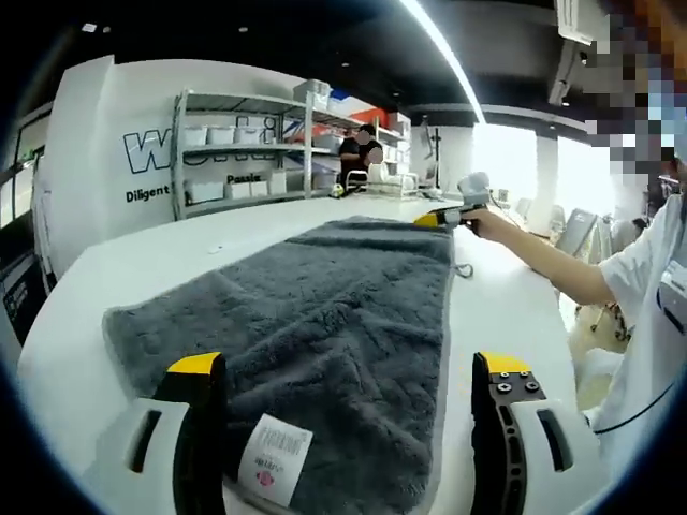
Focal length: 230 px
Quick one: depth of point x=300, y=302, in millimeters? Return JSON. Answer: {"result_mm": 242}
Which is at less depth: point x=362, y=223 or point x=350, y=86? Return JSON. Answer: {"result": "point x=362, y=223"}
What is the distance between the camera and point x=384, y=197, in millimeters? Return JSON. Answer: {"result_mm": 1409}
